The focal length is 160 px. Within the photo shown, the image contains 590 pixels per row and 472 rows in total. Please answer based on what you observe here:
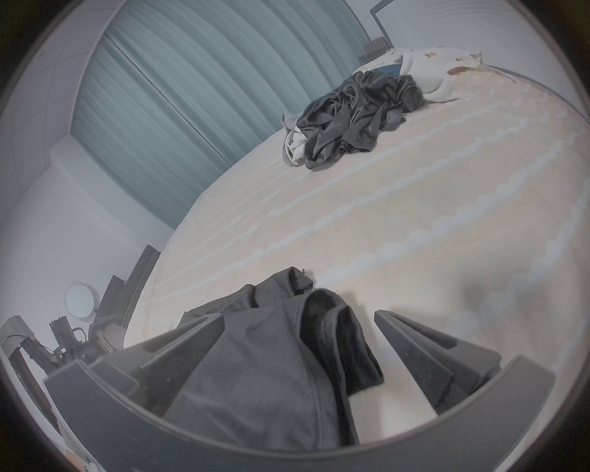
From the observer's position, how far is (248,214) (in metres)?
0.354

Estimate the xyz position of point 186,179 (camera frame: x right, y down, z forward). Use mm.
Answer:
(-1285, -675, 1613)

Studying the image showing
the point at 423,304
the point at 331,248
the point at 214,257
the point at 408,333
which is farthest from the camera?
the point at 214,257

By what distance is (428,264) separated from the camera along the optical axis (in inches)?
3.99

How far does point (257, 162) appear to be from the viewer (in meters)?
0.677

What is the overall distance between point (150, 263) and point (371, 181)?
273.0 centimetres

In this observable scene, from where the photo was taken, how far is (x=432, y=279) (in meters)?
0.094

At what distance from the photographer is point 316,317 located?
0.114 meters

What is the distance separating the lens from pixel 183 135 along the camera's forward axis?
4.024 ft

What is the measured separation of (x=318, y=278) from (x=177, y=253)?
69.6cm

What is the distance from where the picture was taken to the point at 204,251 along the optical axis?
39.6 centimetres

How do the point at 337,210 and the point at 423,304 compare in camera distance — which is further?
the point at 337,210

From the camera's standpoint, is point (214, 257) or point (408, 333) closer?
point (408, 333)

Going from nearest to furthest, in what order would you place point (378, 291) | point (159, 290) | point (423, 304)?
1. point (423, 304)
2. point (378, 291)
3. point (159, 290)

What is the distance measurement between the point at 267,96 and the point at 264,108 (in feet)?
0.329

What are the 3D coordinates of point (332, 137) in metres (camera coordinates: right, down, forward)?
(0.069, -0.178, 0.255)

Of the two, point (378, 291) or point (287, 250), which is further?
point (287, 250)

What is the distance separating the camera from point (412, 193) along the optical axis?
5.67 inches

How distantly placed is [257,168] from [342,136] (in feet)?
1.437

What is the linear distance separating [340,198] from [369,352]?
0.573 ft

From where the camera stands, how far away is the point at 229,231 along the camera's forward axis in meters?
0.365

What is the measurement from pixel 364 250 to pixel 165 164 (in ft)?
7.185

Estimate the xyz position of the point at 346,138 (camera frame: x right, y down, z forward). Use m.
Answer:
(0.089, -0.168, 0.240)
